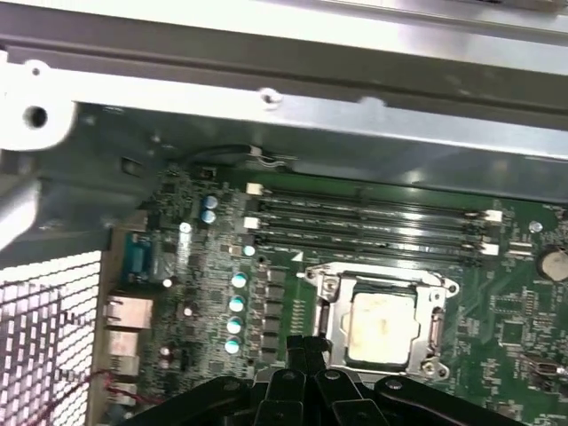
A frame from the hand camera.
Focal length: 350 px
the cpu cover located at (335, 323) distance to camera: 222 millimetres
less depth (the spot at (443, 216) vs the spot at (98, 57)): the spot at (98, 57)
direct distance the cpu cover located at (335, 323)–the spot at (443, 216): 98 millimetres
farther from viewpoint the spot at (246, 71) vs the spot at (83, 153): the spot at (83, 153)
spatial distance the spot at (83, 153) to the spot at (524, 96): 118 millimetres
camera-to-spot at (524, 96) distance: 77 millimetres
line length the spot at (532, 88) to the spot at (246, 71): 63 millimetres
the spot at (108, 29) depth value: 74 millimetres
